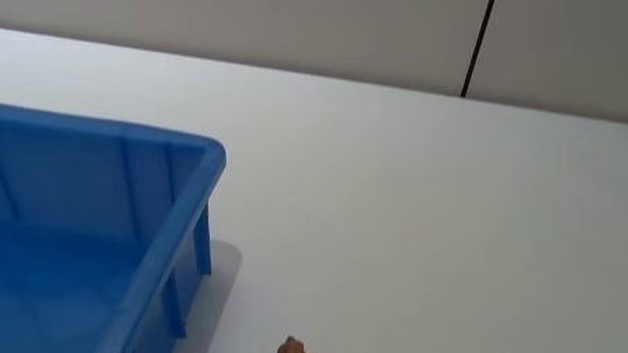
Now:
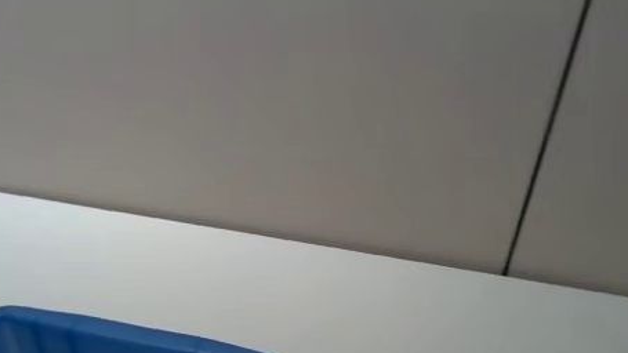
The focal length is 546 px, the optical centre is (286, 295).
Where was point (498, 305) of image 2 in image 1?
[451, 122]
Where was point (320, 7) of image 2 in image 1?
out of view
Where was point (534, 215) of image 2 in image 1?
[492, 26]
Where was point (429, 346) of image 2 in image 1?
[379, 159]
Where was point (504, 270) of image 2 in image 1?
[458, 93]
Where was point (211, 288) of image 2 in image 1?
[148, 108]
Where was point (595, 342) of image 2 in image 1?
[546, 155]
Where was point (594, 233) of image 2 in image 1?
[552, 45]
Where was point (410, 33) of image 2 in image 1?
out of view
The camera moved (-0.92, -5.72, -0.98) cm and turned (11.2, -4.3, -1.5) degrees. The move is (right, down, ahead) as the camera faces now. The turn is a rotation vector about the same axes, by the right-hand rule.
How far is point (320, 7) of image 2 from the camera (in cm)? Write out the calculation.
In image 1: out of view, so can't triangulate
Estimated depth ≈ 41.5 cm
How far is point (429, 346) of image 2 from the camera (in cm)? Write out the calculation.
In image 1: (379, 159)
Lens distortion: small
With the camera's turn undone = (379, 159) rotated by (-11.2, 4.3, 1.5) degrees = (421, 270)
Parallax in y = 270 − 346 = -76 px
Pixels from centre = 270 − 295 = -25 px
Depth = (focal length × move down − pixels from centre × move ahead) ÷ parallax = (546 × (-5.72) − (-25) × (-0.98)) ÷ (-76) = (-3123.12 − 24.5) ÷ (-76) = -3147.62 ÷ (-76) = 41.4 cm
